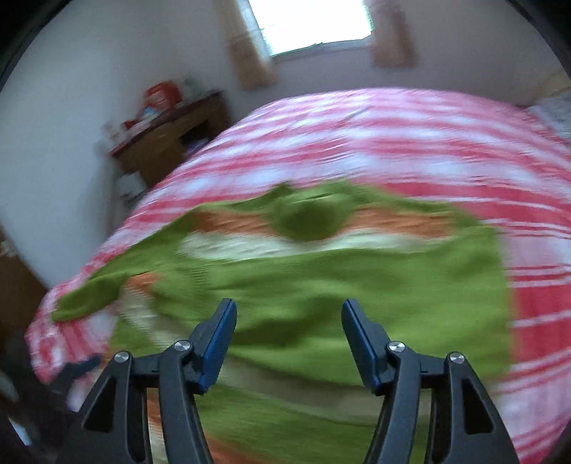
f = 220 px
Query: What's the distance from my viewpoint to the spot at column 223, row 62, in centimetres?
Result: 151.2 cm
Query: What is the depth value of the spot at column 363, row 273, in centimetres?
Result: 16.5 cm
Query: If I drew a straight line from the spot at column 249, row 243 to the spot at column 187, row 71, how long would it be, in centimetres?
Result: 254.5 cm
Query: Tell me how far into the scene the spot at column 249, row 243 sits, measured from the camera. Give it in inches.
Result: 9.8 in
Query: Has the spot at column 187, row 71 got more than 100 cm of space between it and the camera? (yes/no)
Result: yes
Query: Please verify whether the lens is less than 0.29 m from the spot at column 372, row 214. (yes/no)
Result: yes
